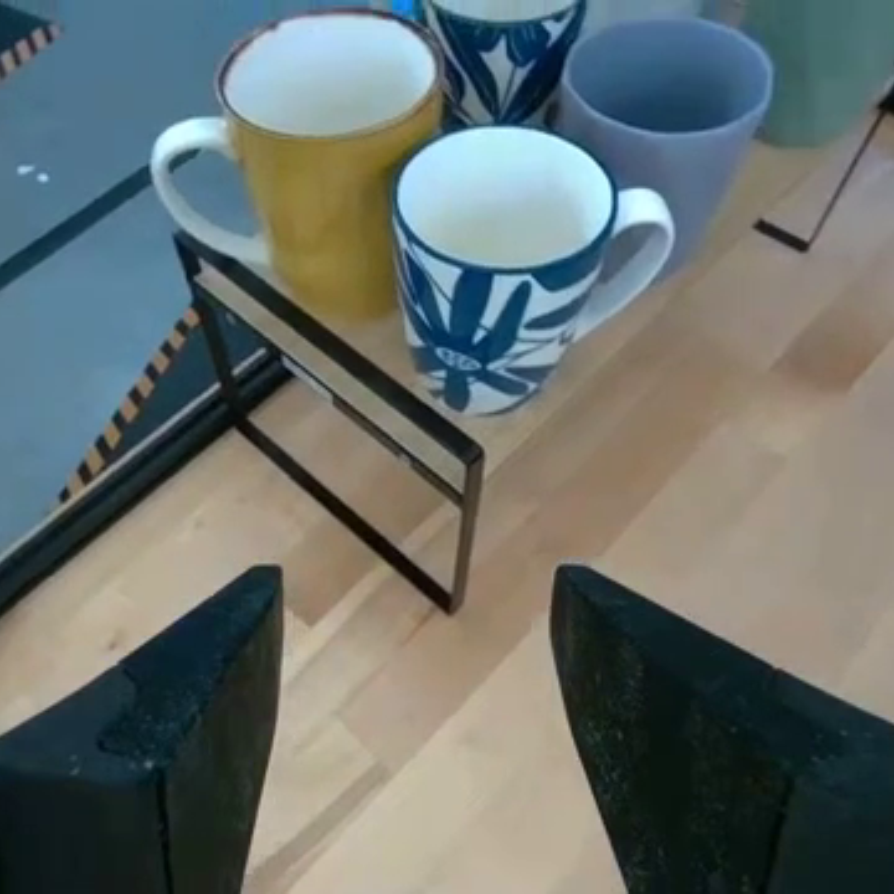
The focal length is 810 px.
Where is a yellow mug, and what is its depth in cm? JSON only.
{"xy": [329, 78], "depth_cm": 34.5}
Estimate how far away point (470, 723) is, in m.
0.451
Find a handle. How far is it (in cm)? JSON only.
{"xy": [197, 135], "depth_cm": 34.7}
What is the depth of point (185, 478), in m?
0.552
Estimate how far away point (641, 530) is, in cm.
50.2
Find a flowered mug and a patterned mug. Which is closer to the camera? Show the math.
Flowered mug: pixel (512, 209), depth ≈ 30.6 cm
Patterned mug: pixel (507, 38), depth ≈ 40.5 cm
Comparison: 30.6 < 40.5
Closer to the camera: flowered mug
